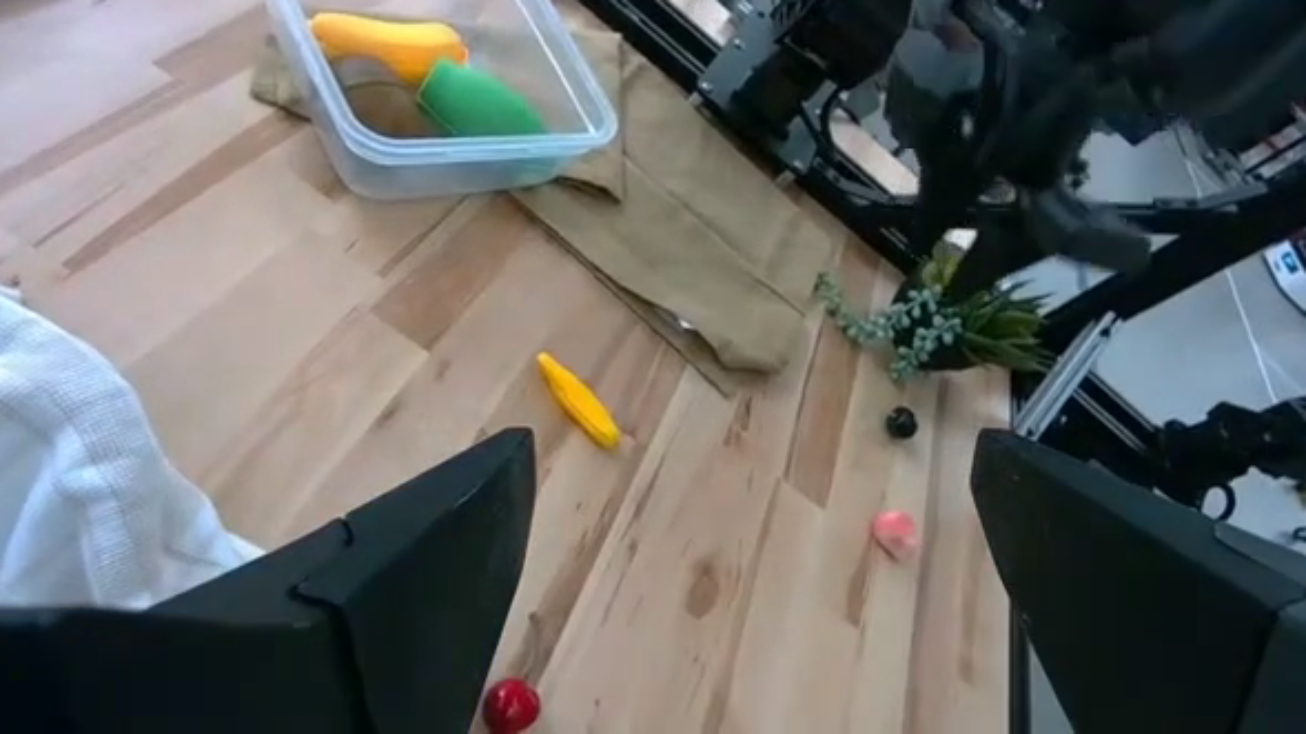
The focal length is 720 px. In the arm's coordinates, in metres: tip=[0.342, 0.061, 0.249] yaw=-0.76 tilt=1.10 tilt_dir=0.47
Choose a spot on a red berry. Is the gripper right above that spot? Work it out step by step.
Red berry: at (511, 699)
Spot straight below the gripper: (369, 726)
Error right in the picture ≈ 0.050 m
Error up in the picture ≈ 0.011 m
Picture right, in the arm's axes = (cos(yaw), sin(yaw)) = (cos(-0.76), sin(-0.76)) = (0.725, -0.689)
Picture up, in the arm's axes = (-sin(yaw), cos(yaw)) = (0.689, 0.725)
Move = error right × picture right + error up × picture up = 0.050 × (0.725, -0.689) + 0.011 × (0.689, 0.725) = (0.044, -0.026) m
Target = tip + move = (0.342, 0.061) + (0.044, -0.026) = (0.386, 0.035) m
Distance to move = √(0.044² + (-0.026)²) = 0.051 m
Lined up (within 0.02 m)? 0.051 ≥ 0.02, so no
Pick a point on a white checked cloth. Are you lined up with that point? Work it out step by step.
White checked cloth: at (111, 537)
Spot straight below the gripper: (369, 726)
Error right in the picture ≈ -0.101 m
Error up in the picture ≈ 0.034 m
Picture right, in the arm's axes = (cos(yaw), sin(yaw)) = (cos(-0.76), sin(-0.76)) = (0.725, -0.689)
Picture up, in the arm's axes = (-sin(yaw), cos(yaw)) = (0.689, 0.725)
Move = error right × picture right + error up × picture up = -0.101 × (0.725, -0.689) + 0.034 × (0.689, 0.725) = (-0.050, 0.094) m
Target = tip + move = (0.342, 0.061) + (-0.050, 0.094) = (0.292, 0.155) m
Distance to move = √((-0.050)² + 0.094²) = 0.106 m
Lined up (within 0.02 m)? 0.106 ≥ 0.02, so no
